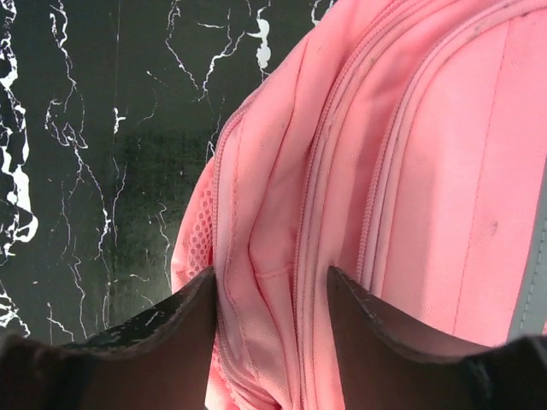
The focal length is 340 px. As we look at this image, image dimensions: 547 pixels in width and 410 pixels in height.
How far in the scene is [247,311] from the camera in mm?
150

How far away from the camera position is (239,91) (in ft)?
0.656

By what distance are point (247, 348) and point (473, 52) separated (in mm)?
169

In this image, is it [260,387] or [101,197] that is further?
[101,197]

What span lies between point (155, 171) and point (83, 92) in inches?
2.70

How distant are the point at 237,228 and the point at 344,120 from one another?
6.9 cm

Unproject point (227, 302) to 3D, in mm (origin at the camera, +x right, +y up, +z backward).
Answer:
(-22, -41, -147)

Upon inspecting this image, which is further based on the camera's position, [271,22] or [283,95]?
[271,22]

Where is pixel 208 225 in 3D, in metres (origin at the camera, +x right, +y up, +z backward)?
(-0.031, -0.008, -0.154)

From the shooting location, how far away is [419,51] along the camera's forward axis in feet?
0.491

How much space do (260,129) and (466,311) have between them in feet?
0.430

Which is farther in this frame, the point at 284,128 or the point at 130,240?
the point at 130,240

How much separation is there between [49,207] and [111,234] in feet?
0.153

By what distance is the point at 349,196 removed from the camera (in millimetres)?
153

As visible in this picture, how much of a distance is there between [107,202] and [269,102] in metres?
0.135

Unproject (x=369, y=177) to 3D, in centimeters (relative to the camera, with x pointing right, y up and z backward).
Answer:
(4.3, 1.4, -15.4)

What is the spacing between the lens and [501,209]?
15.9cm

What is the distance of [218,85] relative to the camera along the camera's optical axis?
0.659 ft

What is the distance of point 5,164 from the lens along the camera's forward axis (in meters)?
0.222

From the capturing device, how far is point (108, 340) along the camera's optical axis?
0.078 m

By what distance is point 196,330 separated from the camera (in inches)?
4.31
